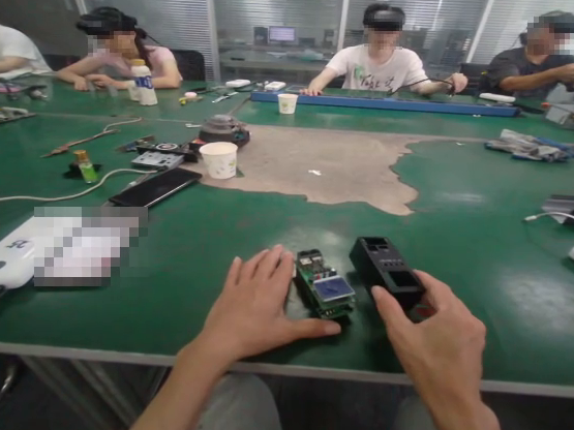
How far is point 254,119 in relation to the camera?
47.85 inches

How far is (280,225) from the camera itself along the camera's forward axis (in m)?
0.546

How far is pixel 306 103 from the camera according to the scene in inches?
47.60

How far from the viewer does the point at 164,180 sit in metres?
0.661

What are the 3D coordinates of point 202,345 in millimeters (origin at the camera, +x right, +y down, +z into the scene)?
(-71, 143, 321)

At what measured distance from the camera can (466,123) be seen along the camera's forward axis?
4.299 ft

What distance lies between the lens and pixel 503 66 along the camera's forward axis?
1.609m

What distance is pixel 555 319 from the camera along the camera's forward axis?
16.15 inches

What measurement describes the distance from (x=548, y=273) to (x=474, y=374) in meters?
0.291

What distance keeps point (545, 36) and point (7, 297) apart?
2235mm

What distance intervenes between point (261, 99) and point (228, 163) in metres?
0.874

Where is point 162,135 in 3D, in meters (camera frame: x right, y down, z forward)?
(-0.357, -0.301, 0.895)

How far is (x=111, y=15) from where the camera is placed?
130.6 centimetres

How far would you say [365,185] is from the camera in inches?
26.64

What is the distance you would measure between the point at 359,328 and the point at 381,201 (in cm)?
31.3

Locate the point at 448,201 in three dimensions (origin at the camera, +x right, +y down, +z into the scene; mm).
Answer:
(326, -36, 636)
